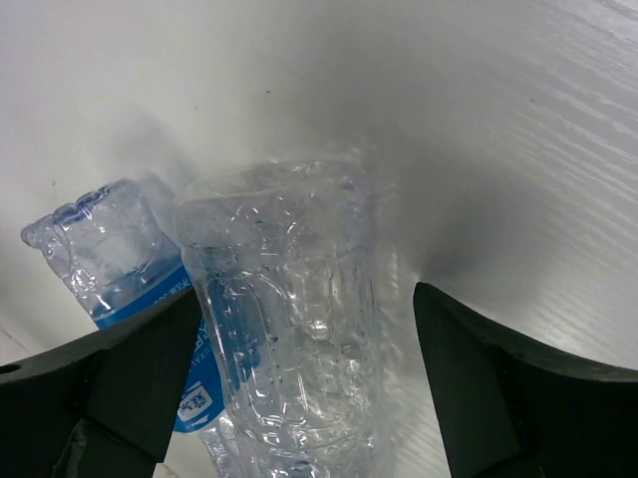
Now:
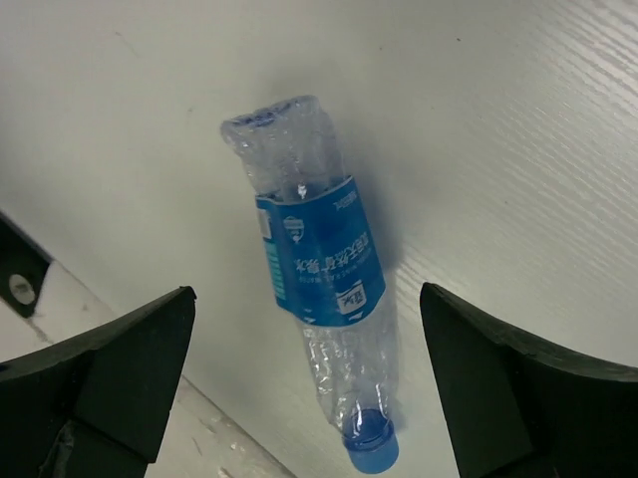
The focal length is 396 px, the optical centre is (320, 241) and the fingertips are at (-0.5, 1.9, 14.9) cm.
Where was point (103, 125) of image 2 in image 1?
out of view
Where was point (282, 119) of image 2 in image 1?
[92, 213]
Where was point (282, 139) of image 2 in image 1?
[89, 238]
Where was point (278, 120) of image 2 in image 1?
[89, 214]
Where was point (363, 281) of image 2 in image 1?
[202, 383]
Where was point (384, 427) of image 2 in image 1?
out of view
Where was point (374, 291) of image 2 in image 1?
[218, 391]
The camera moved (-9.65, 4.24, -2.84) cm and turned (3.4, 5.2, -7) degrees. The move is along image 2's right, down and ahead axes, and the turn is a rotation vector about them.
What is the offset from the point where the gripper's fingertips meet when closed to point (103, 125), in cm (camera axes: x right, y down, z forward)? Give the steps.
Same point in image 1: out of view, so can't triangulate
Estimated depth ≈ 28.1 cm
Right of the camera ≈ -15.7 cm
Down from the camera ≈ -8.4 cm
Offset = (right, down, depth) - fingertips = (-15.7, -8.4, 28.1) - (-0.5, 1.9, 14.9) = (-15.2, -10.3, 13.2) cm
Would closing now pinch that exact spot? no
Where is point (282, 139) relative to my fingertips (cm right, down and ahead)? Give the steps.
Same point in image 1: (89, 238)
Lens distortion: small
Without the rotation = (89, 238) rotated by (-3.4, -5.2, 7) degrees = (39, 230)
Disparity in x = 39 - 282 = -243 px
Pixels from centre = 39 - 320 = -281 px
Depth = (focal length · move right - pixels from centre · move ahead) / disparity = (396 · (-9.65) - (-281) · (-2.84)) / (-243) = (-3821.4 - 798.04) / (-243) = -4619.44 / (-243) = 19.0 cm
Right of the camera = (x - centre x) · depth / focal length = (282 - 320) · 19.0 / 396 = -1.8 cm
Down from the camera = (y - centre y) · depth / focal length = (139 - 241) · 19.0 / 396 = -4.9 cm
Offset = (right, down, depth) - fingertips = (-1.8, -4.9, 19.0) - (-0.5, 1.9, 14.9) = (-1.3, -6.8, 4.1) cm
Would closing now pinch that exact spot? no
